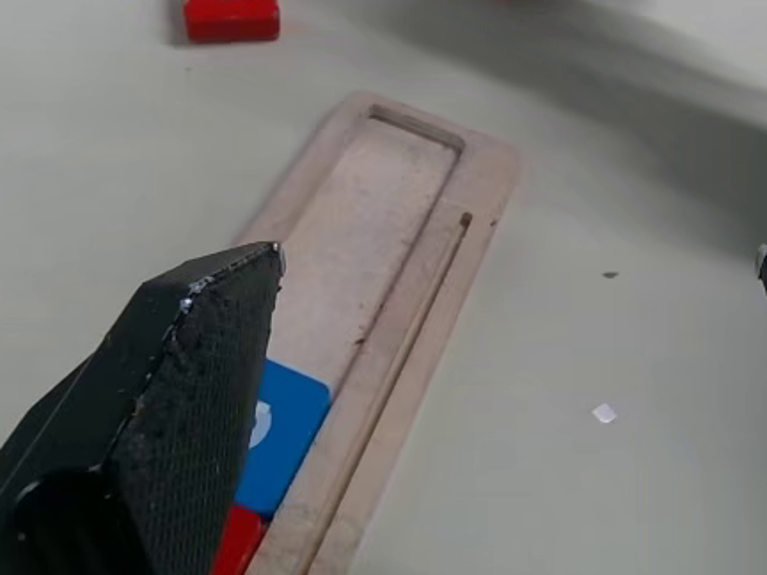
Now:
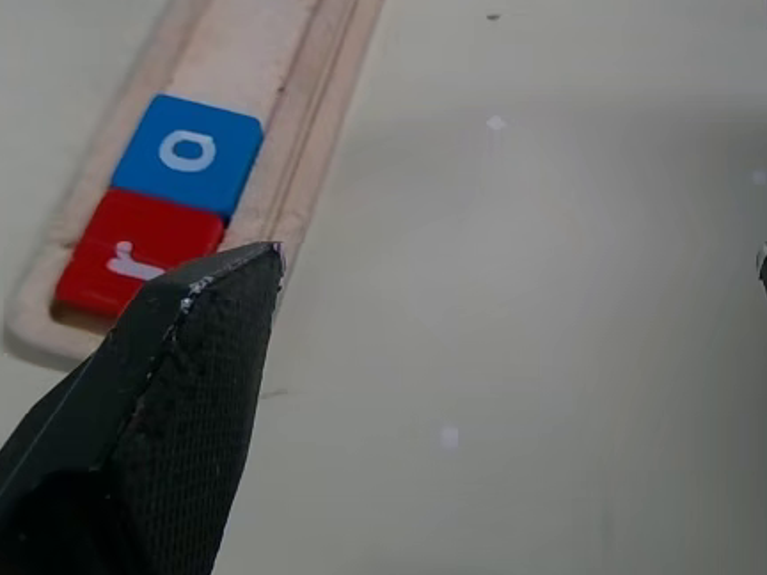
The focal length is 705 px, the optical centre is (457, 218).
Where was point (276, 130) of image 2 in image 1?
[346, 397]
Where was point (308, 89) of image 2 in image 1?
[390, 347]
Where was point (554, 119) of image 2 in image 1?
[673, 416]
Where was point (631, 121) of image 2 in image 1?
[764, 429]
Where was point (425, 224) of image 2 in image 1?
[507, 547]
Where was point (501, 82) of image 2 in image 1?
[614, 360]
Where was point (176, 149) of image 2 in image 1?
hidden
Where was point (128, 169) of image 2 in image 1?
hidden
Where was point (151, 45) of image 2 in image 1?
hidden
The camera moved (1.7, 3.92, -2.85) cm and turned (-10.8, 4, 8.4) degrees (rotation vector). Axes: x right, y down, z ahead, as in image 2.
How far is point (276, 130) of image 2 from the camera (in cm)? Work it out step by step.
Match in image 1: (346, 397)
Lens distortion: small
With the camera's turn undone = (346, 397) rotated by (10.8, -4, -8.4) degrees = (317, 280)
Parallax in y = 280 - 130 = 150 px
Pixels from centre = 280 - 218 = 62 px
Depth = (focal length · move down - pixels from centre · move ahead) / parallax = (705 · 3.92 - 62 · (-2.85)) / 150 = (2763.6 - (-176.7)) / 150 = 2940.3 / 150 = 19.6 cm
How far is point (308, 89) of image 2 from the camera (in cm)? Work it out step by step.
Match in image 1: (390, 347)
Lens distortion: small
With the camera's turn undone = (390, 347) rotated by (10.8, -4, -8.4) degrees = (351, 225)
Parallax in y = 225 - 89 = 136 px
Pixels from centre = 225 - 218 = 7 px
Depth = (focal length · move down - pixels from centre · move ahead) / parallax = (705 · 3.92 - 7 · (-2.85)) / 136 = (2763.6 - (-19.95)) / 136 = 2783.55 / 136 = 20.5 cm
